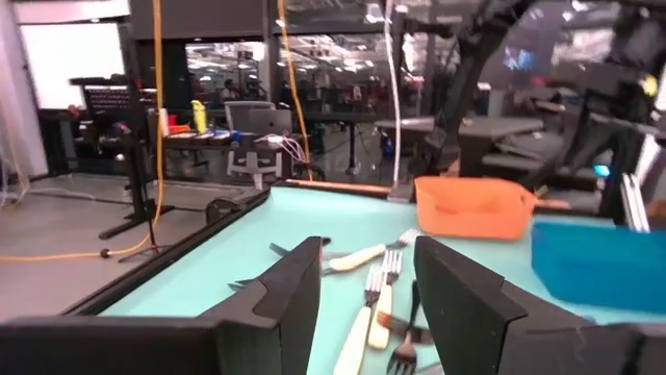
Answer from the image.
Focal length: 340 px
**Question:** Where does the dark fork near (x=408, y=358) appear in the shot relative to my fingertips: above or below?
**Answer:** below

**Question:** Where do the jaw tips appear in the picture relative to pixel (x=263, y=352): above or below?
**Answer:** above

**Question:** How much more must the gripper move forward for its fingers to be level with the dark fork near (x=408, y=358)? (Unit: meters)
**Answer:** 0.151 m

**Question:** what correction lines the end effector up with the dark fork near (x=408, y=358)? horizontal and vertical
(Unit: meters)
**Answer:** 0.059 m right / 0.206 m down

